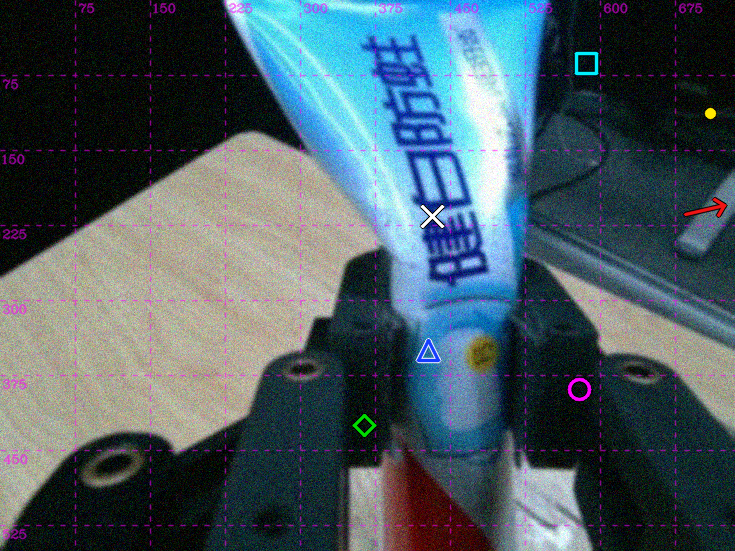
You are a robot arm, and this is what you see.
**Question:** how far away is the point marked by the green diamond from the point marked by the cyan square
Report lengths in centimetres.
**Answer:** 193.6 centimeters

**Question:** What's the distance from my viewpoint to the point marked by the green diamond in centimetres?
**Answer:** 8.1 centimeters

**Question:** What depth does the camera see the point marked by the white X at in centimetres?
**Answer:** 8.6 centimeters

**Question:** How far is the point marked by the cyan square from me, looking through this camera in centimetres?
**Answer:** 168.6 centimeters

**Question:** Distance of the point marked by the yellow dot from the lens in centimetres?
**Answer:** 149.4 centimeters

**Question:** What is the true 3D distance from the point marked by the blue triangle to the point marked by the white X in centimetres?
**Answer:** 2.3 centimeters

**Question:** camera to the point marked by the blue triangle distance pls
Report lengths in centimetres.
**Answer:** 8.6 centimeters

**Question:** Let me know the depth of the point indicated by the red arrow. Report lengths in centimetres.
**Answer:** 124.3 centimeters

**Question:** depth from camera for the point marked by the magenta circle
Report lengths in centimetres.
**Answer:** 7.5 centimeters

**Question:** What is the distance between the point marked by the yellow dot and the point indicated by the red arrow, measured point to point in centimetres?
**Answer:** 43.7 centimeters

